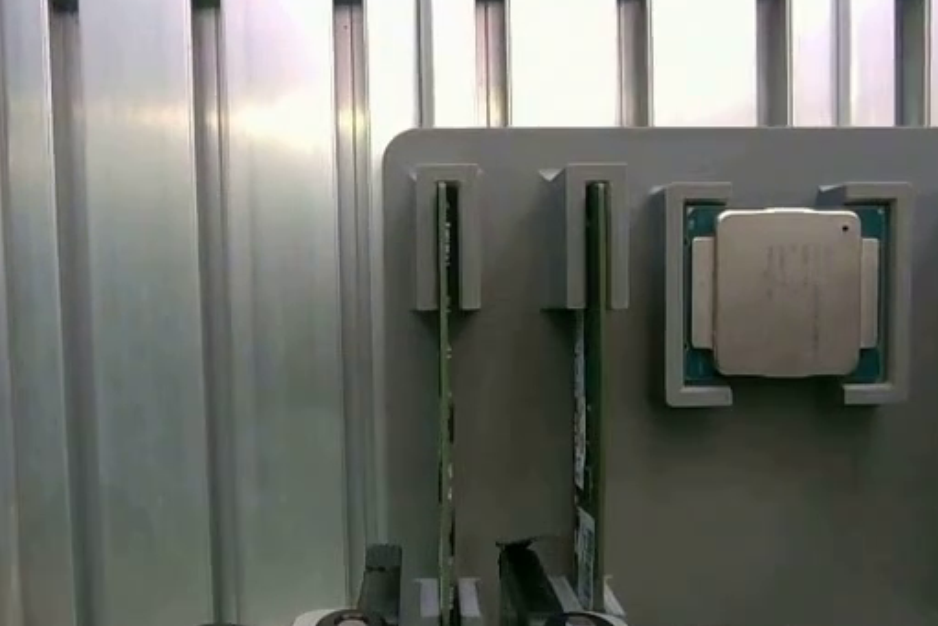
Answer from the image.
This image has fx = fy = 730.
Prompt: Which way does the square silver processor chip located at (784,292) slide in the picture if it's pulled away from the ram, right or left?
Response: right

Prompt: Plotting raw top-origin pixel (x, y) centers on a standard y-up chart, which point sits nearer the chart's top, the square silver processor chip located at (784,292) or the ram?
Response: the ram

Prompt: A puck slides from the grey holder located at (698,393) horizontally toward the left border of the image. Will it go over the image's central vertical line?
Response: yes

Prompt: With the camera looking straight north, which compass direction, east or west, leads from the ram toward the square silver processor chip located at (784,292)?
Response: east

